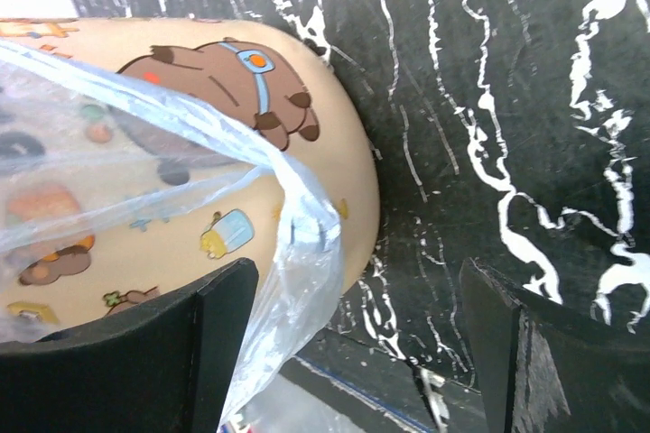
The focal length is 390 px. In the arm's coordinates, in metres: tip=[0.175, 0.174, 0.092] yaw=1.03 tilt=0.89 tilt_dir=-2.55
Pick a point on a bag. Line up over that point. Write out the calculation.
Bag: at (52, 83)
Spot straight below the gripper: (477, 200)
Error right in the image ≈ -0.110 m
Error up in the image ≈ 0.060 m
Image right, in the arm's axes = (cos(yaw), sin(yaw)) = (cos(1.03), sin(1.03)) = (0.515, 0.857)
Image up, in the arm's axes = (-sin(yaw), cos(yaw)) = (-0.857, 0.515)
Move = error right × image right + error up × image up = -0.110 × (0.515, 0.857) + 0.060 × (-0.857, 0.515) = (-0.108, -0.063) m
New position = tip + move = (0.175, 0.174) + (-0.108, -0.063) = (0.067, 0.111) m
Length of the move = √((-0.108)² + (-0.063)²) = 0.125 m
Already lined up (within 0.02 m)? 0.125 ≥ 0.02, so no
